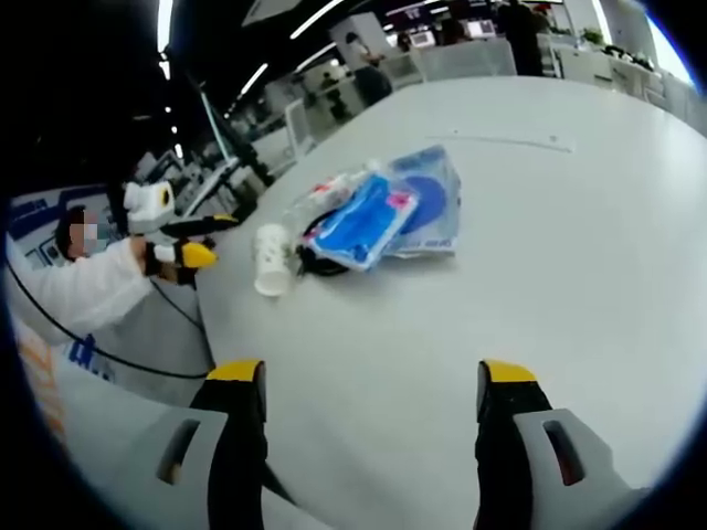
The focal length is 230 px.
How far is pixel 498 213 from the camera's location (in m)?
0.229

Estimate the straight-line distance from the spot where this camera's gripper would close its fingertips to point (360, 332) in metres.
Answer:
0.094

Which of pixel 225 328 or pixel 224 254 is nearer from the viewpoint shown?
pixel 225 328

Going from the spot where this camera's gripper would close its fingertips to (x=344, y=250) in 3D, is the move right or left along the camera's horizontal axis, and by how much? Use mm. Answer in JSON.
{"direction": "left", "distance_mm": 32}

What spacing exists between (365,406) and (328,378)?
4.9 cm

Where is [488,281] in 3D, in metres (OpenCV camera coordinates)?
(0.113, 0.020, 0.190)

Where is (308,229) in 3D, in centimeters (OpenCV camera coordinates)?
(-8.0, -4.4, 33.3)

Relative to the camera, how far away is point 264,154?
5.823 ft

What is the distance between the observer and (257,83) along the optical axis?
3.327 meters

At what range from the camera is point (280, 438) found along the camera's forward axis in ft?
0.567

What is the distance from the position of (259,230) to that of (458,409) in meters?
0.316

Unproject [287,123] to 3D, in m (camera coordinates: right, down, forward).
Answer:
(-0.455, -0.816, 1.179)

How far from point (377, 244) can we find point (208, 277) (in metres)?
0.470

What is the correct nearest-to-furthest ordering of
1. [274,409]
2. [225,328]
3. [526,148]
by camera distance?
1. [274,409]
2. [526,148]
3. [225,328]

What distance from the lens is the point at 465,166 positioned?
1.004ft

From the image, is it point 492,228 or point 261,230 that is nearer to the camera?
point 492,228

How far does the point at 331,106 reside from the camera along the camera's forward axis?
360.5 centimetres

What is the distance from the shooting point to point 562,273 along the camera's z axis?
154mm

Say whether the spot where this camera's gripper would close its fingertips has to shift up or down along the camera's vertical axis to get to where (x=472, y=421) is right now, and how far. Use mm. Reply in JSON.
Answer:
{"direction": "down", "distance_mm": 62}

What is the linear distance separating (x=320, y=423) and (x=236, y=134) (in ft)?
2.691

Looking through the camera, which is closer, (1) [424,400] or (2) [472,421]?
(2) [472,421]

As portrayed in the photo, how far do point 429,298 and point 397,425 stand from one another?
117 mm

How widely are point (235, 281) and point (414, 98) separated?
0.787m

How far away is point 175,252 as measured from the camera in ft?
0.701

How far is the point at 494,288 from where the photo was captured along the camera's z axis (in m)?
0.183

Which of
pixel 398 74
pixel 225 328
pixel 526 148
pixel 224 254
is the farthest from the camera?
pixel 398 74

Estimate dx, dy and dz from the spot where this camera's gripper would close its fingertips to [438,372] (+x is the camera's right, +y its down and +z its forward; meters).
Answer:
(0.047, 0.034, 0.035)
